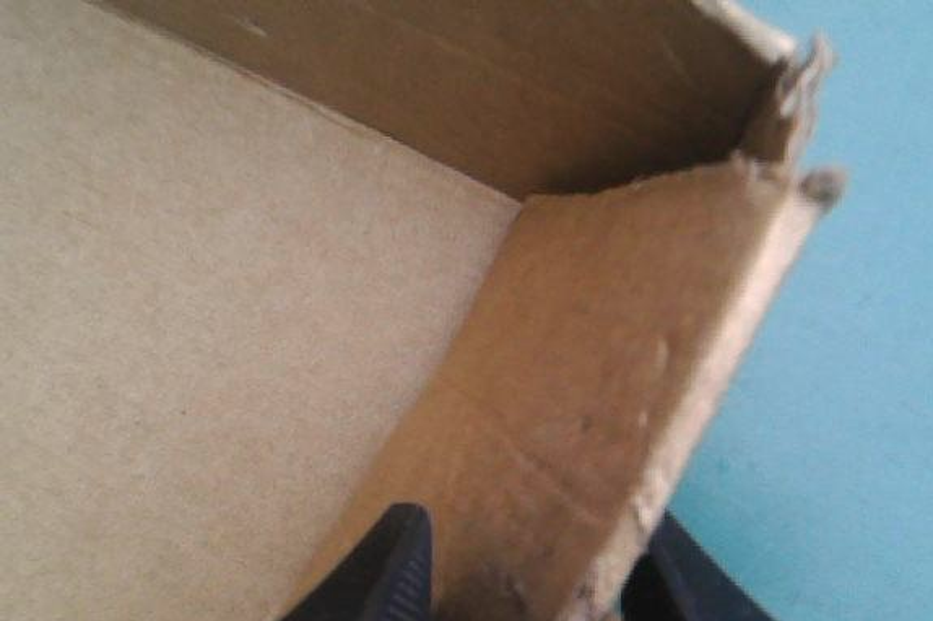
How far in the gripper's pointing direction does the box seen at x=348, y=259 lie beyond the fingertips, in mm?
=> 92 mm
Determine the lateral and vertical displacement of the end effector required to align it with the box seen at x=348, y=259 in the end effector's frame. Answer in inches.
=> left: 1.7 in, then up: 1.0 in
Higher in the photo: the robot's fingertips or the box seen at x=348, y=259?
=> the box seen at x=348, y=259
